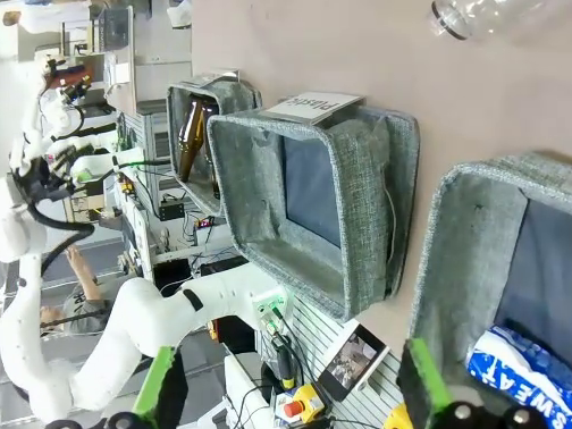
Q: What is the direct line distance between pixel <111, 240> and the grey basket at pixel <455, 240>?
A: I'd say 4884 mm.
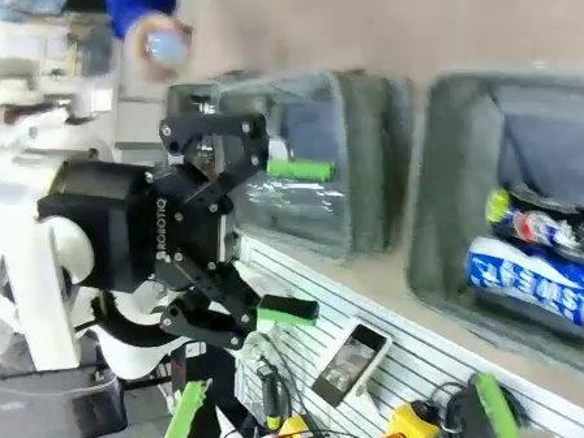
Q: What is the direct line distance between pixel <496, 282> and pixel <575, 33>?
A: I'd say 247 mm.
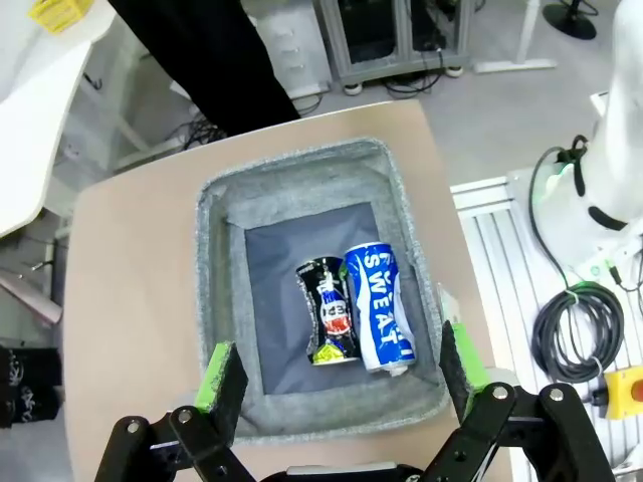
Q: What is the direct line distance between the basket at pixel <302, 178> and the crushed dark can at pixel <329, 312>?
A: I'd say 168 mm.
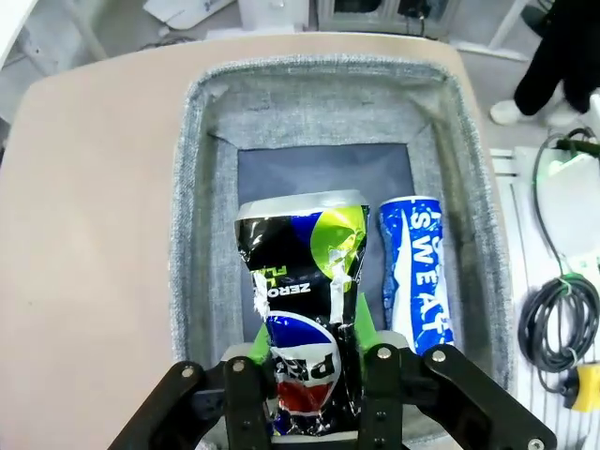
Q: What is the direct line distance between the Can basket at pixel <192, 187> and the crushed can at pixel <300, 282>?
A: I'd say 151 mm.
